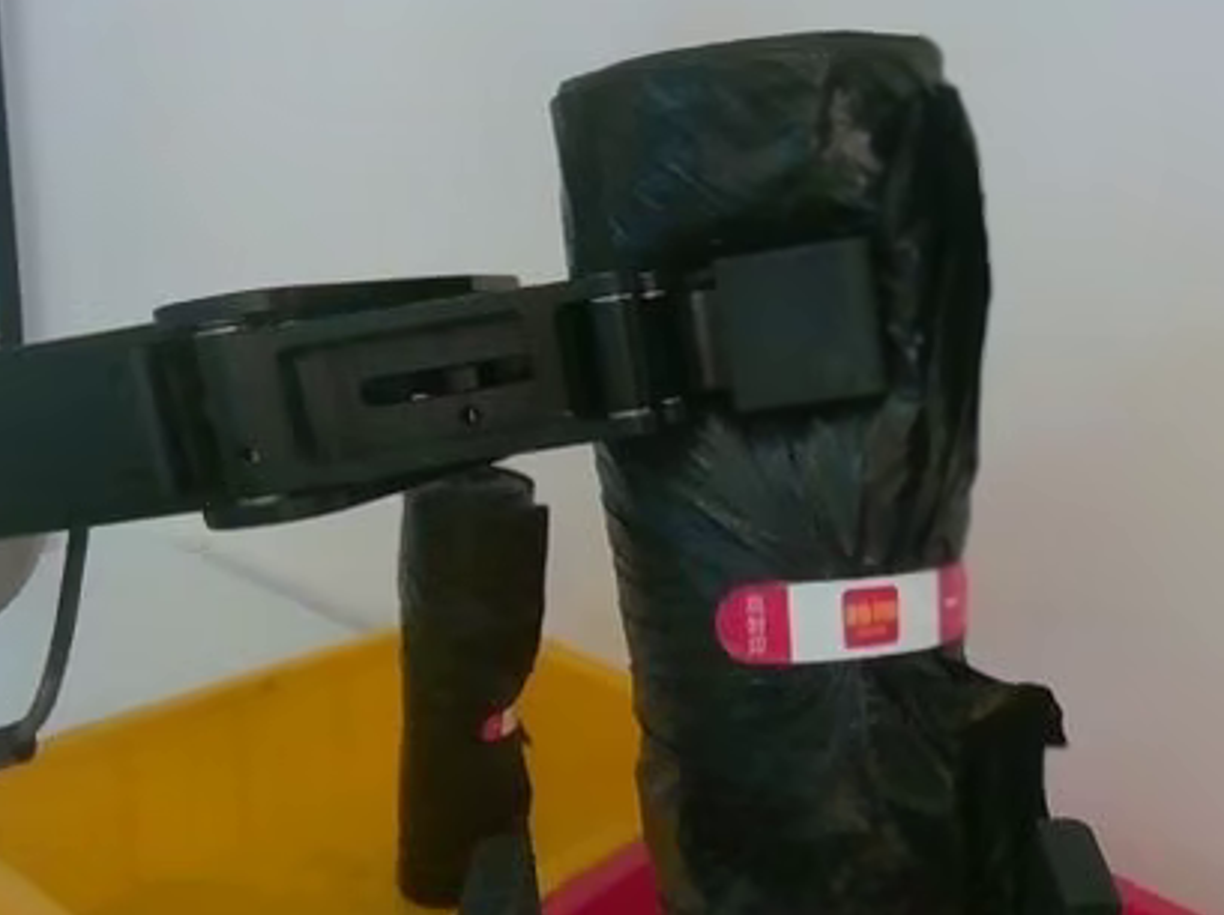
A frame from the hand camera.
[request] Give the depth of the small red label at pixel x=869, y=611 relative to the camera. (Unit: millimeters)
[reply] 147 mm
